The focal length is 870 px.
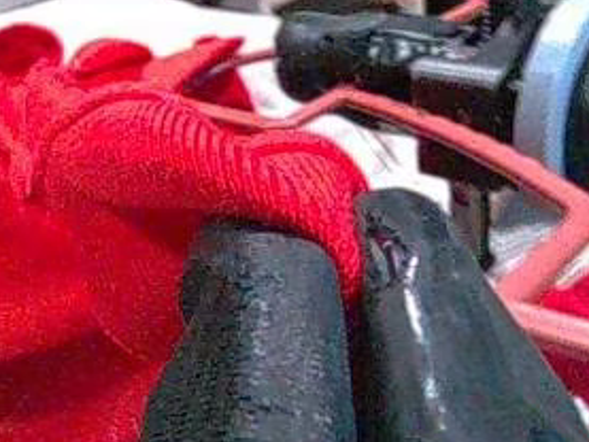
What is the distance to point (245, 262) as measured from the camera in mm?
73

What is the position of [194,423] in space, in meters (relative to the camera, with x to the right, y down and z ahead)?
(-0.007, 0.014, 0.062)

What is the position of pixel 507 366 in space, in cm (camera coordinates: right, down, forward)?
(1.6, 1.1, 6.6)

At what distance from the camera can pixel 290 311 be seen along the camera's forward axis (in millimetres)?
68

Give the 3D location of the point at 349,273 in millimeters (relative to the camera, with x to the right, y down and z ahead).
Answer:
(5, 4, 77)

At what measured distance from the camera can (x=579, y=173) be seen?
0.790 ft

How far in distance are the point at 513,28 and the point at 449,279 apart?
19.9cm

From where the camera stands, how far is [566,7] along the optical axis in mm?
238

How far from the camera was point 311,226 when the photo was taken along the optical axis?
0.08 meters

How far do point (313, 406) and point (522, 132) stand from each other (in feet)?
0.61

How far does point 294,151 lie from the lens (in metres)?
0.09

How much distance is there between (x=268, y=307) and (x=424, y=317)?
0.01m

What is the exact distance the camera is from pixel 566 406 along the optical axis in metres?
0.07

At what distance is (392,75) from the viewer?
0.27 metres

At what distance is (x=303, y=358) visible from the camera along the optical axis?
0.212 feet

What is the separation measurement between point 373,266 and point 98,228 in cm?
4.2
